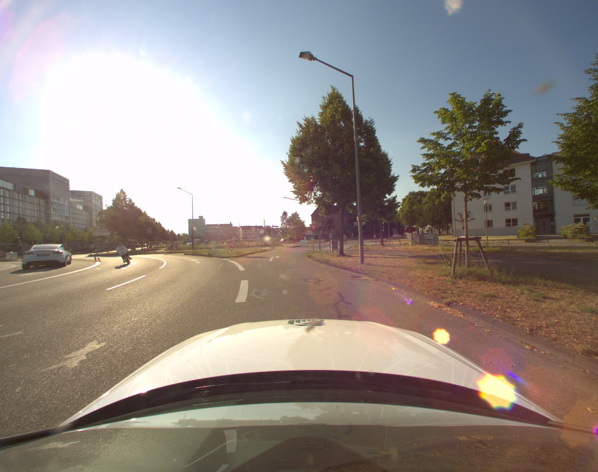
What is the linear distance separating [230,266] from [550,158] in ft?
53.5

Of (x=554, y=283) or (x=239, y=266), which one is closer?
(x=554, y=283)

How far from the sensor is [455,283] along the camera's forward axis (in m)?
6.12

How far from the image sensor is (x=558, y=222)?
33118mm

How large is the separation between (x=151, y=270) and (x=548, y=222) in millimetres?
51102

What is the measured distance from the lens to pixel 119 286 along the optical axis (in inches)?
313

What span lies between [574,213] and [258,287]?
47632mm

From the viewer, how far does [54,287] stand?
26.4 ft

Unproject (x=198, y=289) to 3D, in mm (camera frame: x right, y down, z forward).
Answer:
(-3232, 1685, 6941)

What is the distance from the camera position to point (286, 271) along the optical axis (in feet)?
34.5

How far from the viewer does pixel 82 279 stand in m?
9.69

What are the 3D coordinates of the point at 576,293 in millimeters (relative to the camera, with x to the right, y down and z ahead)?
(6000, 1270, 4903)

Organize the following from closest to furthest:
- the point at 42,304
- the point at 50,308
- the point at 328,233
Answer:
1. the point at 50,308
2. the point at 42,304
3. the point at 328,233

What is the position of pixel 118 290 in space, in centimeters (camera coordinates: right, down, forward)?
(-605, 179, 734)

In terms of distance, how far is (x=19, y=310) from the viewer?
5.24m

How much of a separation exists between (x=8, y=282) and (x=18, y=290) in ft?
11.0

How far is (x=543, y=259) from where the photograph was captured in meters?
9.33

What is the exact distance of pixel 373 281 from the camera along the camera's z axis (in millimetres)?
7459

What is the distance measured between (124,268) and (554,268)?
20.8 m

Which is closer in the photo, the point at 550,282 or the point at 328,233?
the point at 550,282

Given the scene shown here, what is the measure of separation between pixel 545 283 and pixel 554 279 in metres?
0.64

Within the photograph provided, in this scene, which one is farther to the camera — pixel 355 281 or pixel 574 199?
pixel 574 199

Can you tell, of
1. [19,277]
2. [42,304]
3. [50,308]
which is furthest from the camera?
[19,277]
